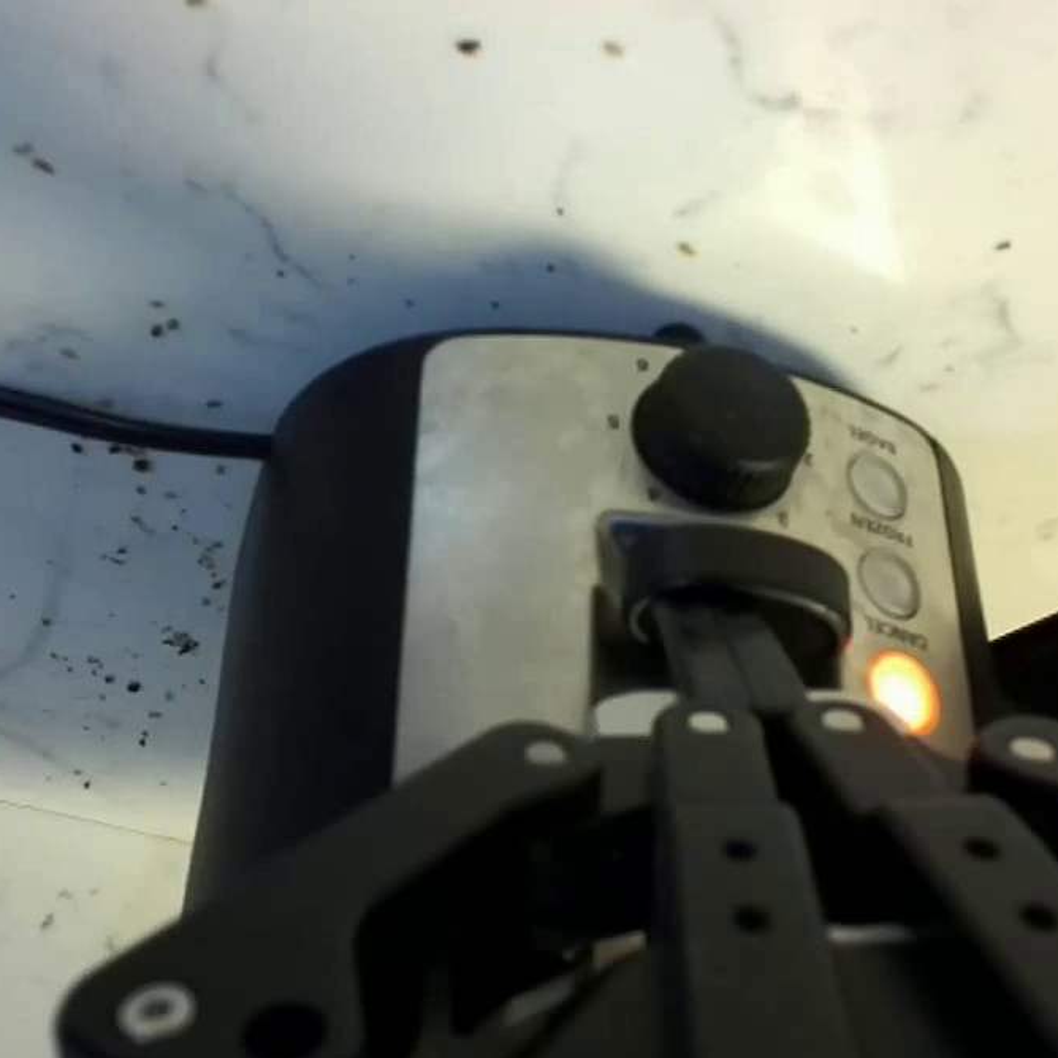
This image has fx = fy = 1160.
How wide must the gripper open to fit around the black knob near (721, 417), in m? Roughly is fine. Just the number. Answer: 0.03
